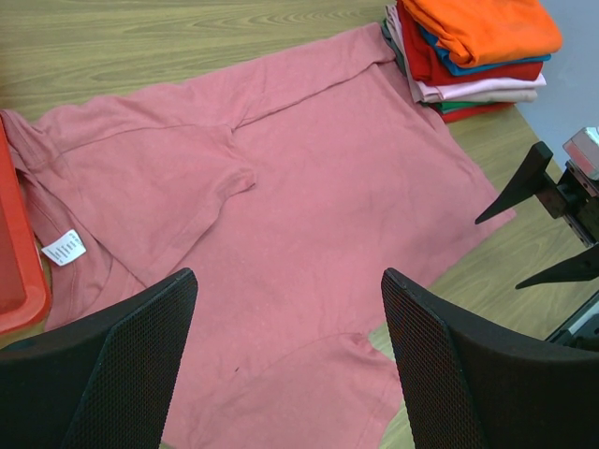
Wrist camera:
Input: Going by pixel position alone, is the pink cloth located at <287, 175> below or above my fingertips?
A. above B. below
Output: A
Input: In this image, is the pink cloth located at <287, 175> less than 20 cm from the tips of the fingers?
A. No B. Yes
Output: A
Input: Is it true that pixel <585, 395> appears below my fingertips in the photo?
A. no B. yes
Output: B
